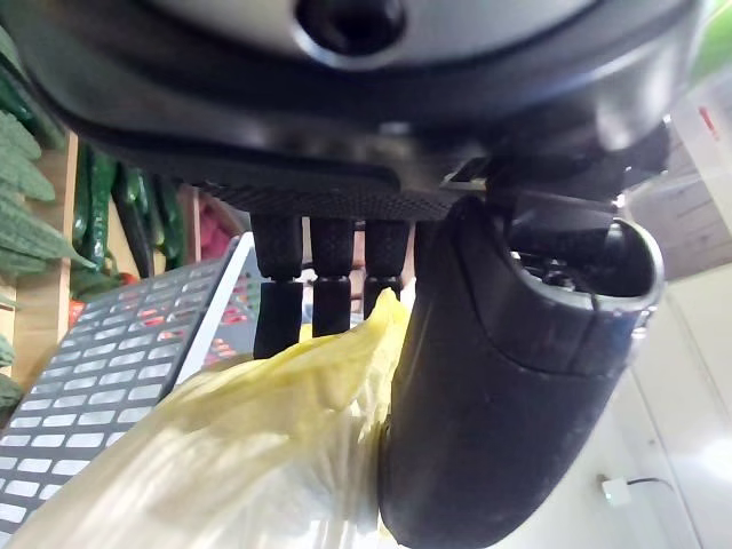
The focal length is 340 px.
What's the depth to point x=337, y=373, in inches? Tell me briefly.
The estimated depth of point x=337, y=373 from the camera is 4 inches.
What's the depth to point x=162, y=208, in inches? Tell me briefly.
The estimated depth of point x=162, y=208 from the camera is 29 inches.
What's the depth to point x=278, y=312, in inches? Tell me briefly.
The estimated depth of point x=278, y=312 from the camera is 5 inches.
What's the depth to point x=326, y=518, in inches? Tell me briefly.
The estimated depth of point x=326, y=518 from the camera is 3 inches.
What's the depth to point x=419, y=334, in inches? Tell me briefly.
The estimated depth of point x=419, y=334 from the camera is 2 inches.
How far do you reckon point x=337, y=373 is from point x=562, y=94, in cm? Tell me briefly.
Measured in 3D, the distance from point x=337, y=373 to point x=562, y=94 is 8 centimeters.
